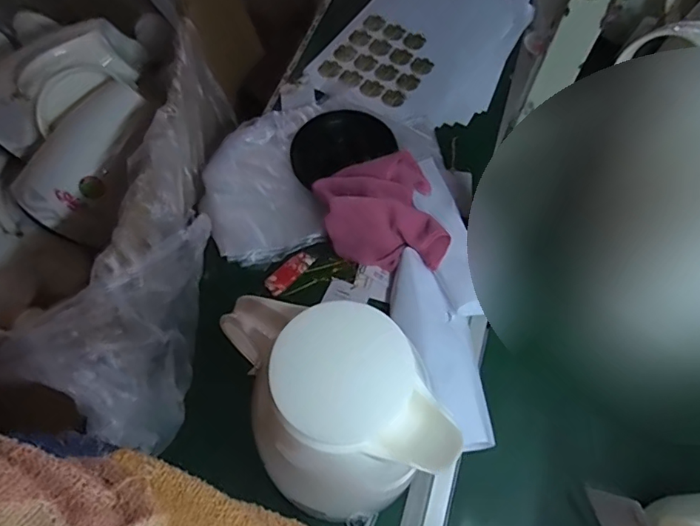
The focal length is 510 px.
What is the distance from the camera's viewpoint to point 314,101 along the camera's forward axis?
0.761 m

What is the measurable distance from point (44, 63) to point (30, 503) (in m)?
0.742

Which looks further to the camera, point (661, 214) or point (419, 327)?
point (661, 214)

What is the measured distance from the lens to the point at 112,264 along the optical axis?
52.0 centimetres

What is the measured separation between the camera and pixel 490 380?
1.949ft

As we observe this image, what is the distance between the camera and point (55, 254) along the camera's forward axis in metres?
0.792

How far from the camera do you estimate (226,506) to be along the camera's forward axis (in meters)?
0.182

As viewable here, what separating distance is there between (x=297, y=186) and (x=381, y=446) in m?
0.427

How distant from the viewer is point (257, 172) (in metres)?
0.660

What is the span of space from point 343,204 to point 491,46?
42.0cm

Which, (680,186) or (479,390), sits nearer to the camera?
(479,390)

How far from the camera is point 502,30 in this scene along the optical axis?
2.673 feet

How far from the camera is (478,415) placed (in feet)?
1.650

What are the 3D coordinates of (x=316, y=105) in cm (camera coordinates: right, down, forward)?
(-4.9, -22.9, 74.5)

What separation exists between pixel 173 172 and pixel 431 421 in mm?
421

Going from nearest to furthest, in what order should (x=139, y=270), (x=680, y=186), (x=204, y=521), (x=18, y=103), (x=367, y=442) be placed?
(x=204, y=521) < (x=367, y=442) < (x=139, y=270) < (x=680, y=186) < (x=18, y=103)

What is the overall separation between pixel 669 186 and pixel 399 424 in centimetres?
53.9

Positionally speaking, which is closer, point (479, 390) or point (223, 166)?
point (479, 390)

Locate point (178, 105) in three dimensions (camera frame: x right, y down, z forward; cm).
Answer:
(-21.8, -20.0, 65.0)

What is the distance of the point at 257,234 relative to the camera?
63.9 cm

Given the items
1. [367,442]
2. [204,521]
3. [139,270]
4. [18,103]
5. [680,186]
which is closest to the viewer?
[204,521]

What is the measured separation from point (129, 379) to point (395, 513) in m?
0.284

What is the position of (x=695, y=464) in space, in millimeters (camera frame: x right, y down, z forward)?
(327, 190, 485)
